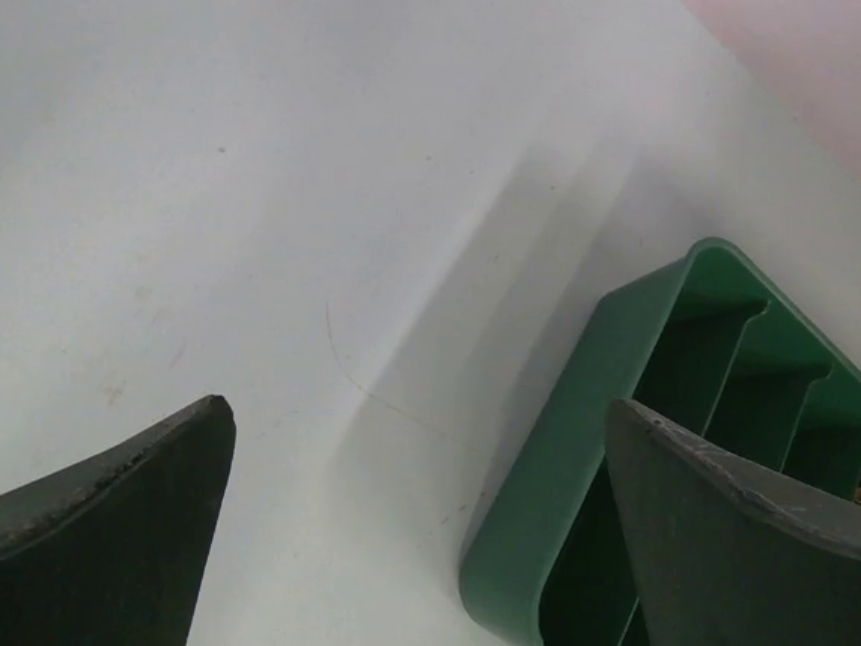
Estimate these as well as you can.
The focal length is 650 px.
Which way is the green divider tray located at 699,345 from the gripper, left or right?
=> right
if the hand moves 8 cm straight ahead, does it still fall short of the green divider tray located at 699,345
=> yes
